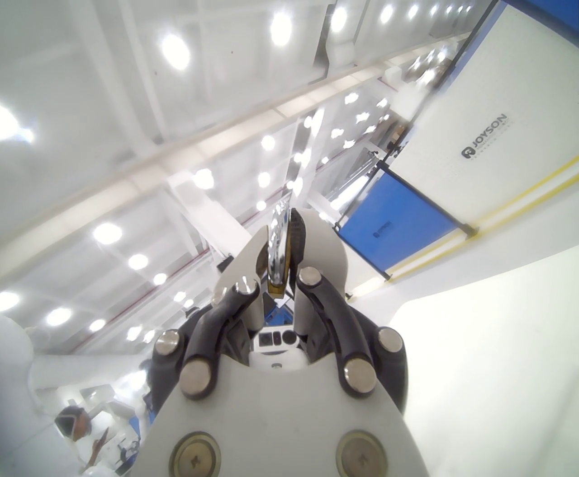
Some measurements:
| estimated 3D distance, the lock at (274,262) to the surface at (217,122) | 3.7 meters |
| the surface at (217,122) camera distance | 3.3 meters |
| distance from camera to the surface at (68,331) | 3.9 meters |
